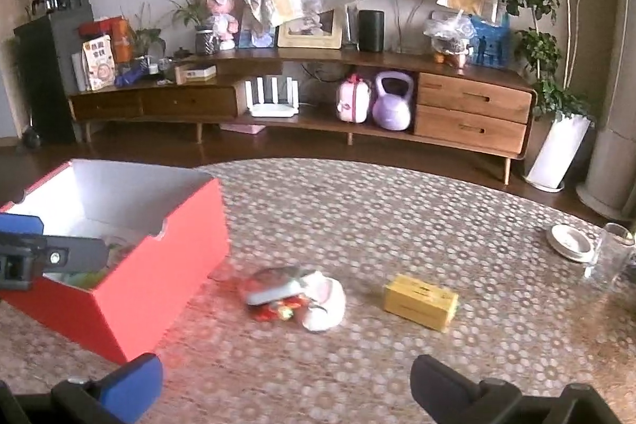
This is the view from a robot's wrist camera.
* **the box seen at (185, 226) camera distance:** 39.6 centimeters.
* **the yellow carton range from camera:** 37.7 centimeters.
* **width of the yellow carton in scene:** 4.1 centimeters.
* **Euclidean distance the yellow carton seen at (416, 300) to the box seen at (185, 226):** 24.4 centimeters.
